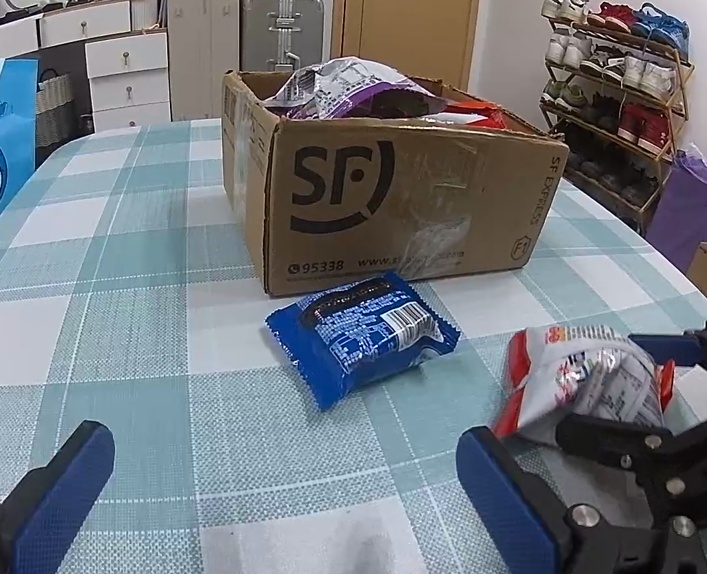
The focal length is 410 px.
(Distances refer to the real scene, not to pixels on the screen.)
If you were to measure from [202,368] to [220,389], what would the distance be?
19mm

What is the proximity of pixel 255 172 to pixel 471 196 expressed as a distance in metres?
0.150

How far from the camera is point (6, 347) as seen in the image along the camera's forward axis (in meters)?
0.199

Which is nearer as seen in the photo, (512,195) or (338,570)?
(338,570)

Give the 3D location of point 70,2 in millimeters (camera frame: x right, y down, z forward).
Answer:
(-1502, -1686, 1496)

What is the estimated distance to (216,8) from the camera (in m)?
1.814

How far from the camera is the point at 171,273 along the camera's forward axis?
0.952ft

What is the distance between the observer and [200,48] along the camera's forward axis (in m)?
1.930

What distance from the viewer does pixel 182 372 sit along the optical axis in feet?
0.713

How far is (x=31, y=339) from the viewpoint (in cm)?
21.1

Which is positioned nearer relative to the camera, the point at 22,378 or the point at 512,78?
the point at 22,378

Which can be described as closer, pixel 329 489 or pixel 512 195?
pixel 329 489

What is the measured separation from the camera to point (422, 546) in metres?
0.157

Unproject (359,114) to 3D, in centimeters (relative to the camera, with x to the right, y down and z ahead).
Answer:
(0.6, -10.5, 23.6)

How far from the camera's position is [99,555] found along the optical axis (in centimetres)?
12.3

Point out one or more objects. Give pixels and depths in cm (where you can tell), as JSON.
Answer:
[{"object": "SF cardboard box", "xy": [402, 202], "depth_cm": 26.4}, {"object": "blue biscuit packet", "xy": [362, 336], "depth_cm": 21.7}, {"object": "shoe rack", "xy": [622, 89]}]

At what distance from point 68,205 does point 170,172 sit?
0.440ft

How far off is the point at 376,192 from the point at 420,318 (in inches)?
3.23
